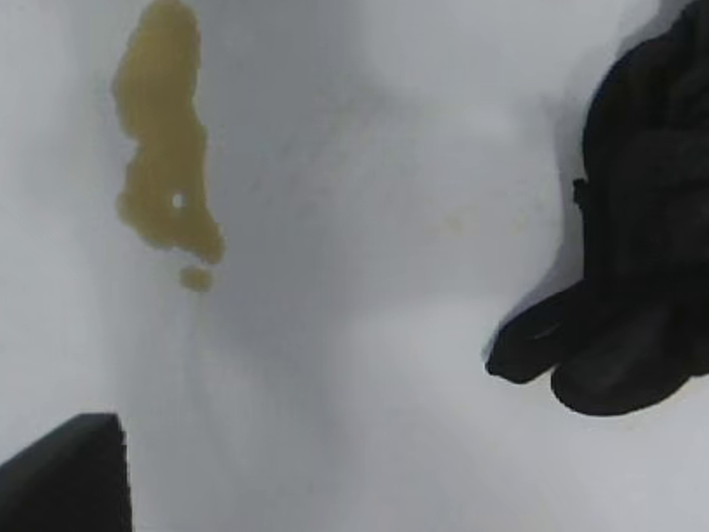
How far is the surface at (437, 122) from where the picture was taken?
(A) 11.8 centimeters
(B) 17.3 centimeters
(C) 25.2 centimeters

C

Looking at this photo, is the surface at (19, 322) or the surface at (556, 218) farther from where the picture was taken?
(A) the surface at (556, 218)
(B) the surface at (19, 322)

B

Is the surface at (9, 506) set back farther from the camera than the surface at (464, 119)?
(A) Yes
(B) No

B

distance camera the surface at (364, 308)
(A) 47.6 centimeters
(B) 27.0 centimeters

B

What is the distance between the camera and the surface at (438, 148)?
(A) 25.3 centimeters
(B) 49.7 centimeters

A

